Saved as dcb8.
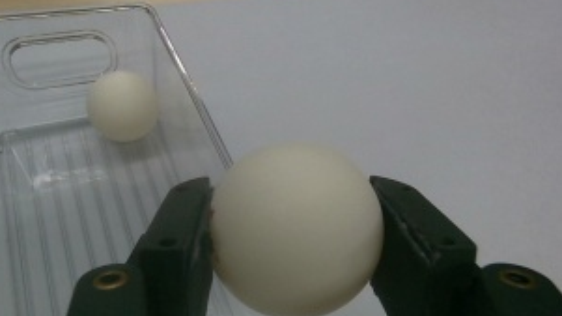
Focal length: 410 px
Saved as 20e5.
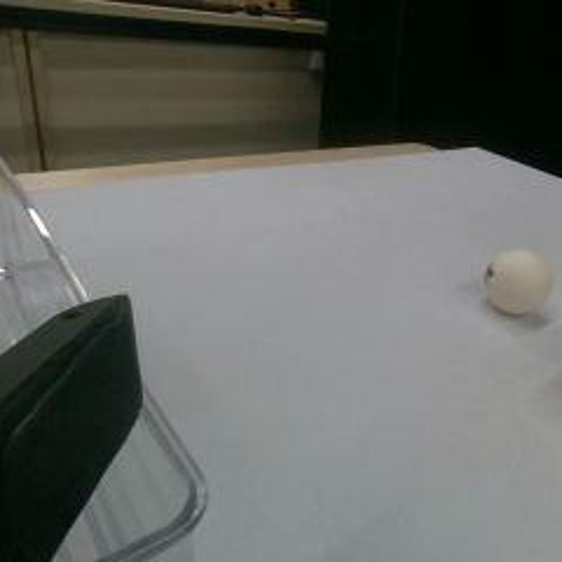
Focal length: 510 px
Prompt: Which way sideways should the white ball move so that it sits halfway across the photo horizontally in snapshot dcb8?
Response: right

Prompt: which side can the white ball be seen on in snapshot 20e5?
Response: right

